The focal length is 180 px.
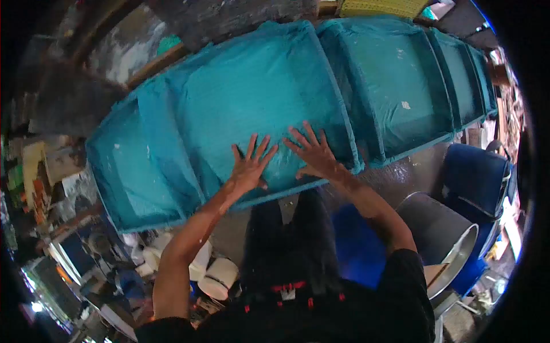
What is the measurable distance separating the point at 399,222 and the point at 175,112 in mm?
690

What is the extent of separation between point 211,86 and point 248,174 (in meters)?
0.312

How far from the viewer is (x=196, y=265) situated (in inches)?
49.01

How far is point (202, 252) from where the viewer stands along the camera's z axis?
4.509ft

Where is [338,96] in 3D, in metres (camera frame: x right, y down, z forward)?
(0.220, -0.221, 0.446)

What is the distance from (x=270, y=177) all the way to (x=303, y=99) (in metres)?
0.275

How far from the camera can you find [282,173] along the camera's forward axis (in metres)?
0.574

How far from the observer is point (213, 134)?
1.804ft

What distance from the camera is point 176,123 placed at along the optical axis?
1.637ft

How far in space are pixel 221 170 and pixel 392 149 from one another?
643 millimetres

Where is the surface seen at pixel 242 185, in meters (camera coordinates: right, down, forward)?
(-0.058, 0.039, 0.480)

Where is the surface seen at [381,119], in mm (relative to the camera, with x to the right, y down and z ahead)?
(415, -181, 497)

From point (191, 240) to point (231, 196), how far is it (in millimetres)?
157

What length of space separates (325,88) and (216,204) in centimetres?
47.1

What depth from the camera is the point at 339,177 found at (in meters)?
0.426

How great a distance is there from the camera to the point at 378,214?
313 mm

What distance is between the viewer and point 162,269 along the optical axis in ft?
0.914

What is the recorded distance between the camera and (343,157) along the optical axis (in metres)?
0.522
